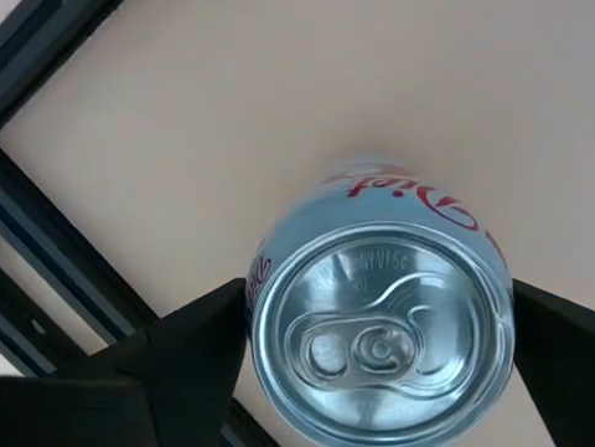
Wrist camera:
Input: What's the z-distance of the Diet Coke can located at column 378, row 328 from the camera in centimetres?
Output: 8.2 cm.
